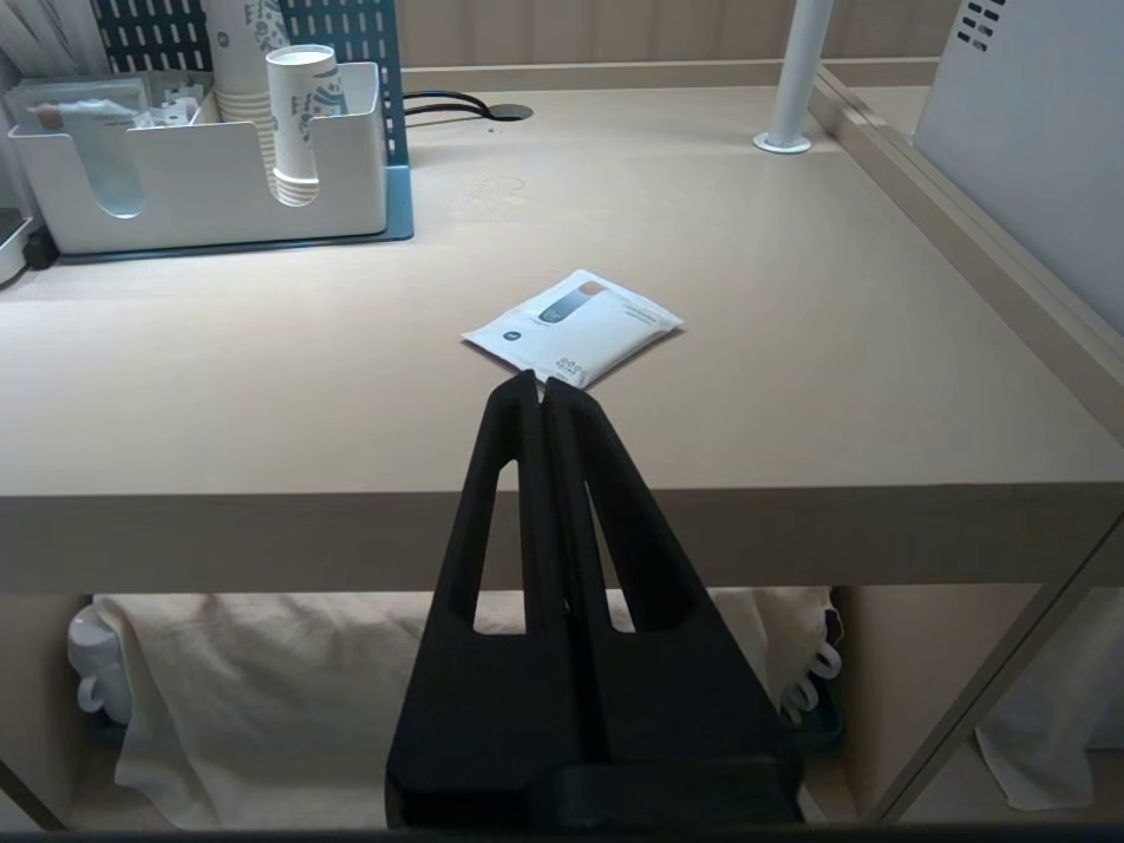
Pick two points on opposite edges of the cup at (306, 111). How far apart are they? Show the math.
Real size ≈ 5.5 cm
Opposite edges: (273, 115), (346, 108)
Apparent size = √((346 - 273)² + (115 - 108)²) = 73 px
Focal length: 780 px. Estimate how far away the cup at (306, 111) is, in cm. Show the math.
Depth = focal length · real size / apparent size = 780 · 5.5 / 73 = 58.8 cm
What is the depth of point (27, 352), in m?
0.545
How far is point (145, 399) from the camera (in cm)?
50.0
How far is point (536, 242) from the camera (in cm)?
63.9
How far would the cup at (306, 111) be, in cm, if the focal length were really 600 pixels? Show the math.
Depth = focal length · real size / apparent size = 600 · 5.5 / 73 = 45.2 cm
